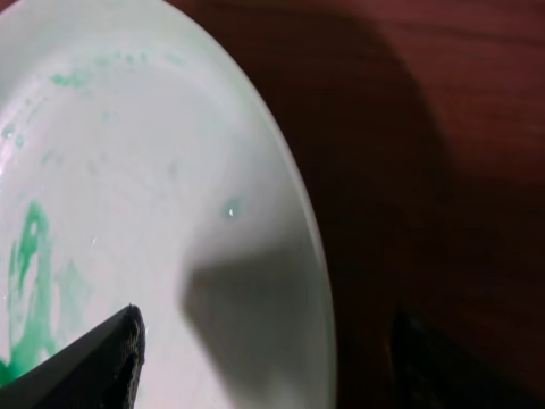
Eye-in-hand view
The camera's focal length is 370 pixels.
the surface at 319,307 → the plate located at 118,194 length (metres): 0.09
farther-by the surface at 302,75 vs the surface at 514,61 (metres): 0.02
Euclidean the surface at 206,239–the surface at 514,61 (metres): 0.11
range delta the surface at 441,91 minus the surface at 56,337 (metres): -0.04
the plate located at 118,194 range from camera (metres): 0.14
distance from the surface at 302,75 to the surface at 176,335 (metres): 0.10
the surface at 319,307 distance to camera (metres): 0.11
